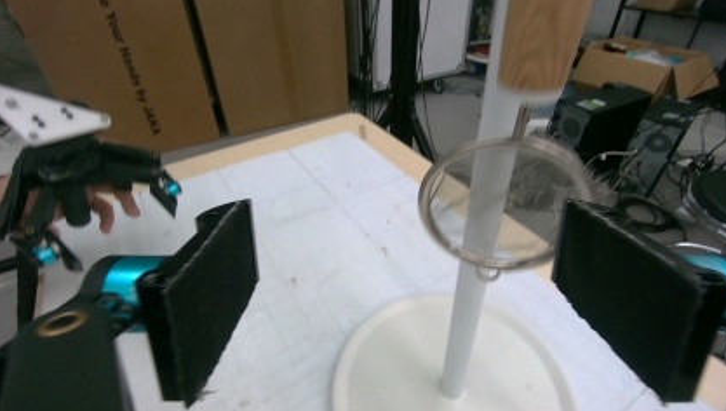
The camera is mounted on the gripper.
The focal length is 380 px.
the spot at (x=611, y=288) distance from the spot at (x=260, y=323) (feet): 1.2
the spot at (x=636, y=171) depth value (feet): 5.3
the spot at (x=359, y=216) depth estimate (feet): 1.8
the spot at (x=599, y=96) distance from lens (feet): 5.4
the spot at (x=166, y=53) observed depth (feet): 5.8
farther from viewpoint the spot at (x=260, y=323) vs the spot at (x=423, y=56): spot at (x=423, y=56)
